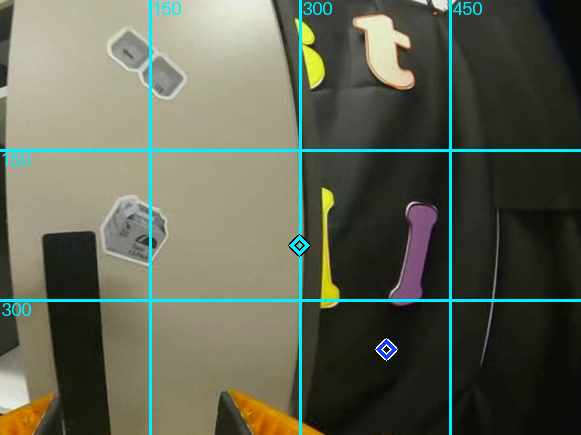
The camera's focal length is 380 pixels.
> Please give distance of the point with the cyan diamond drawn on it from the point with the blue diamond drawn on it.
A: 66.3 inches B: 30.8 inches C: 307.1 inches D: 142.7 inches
B
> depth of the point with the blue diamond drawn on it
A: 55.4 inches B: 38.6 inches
B
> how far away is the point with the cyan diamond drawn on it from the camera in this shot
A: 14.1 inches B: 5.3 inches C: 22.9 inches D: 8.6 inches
A
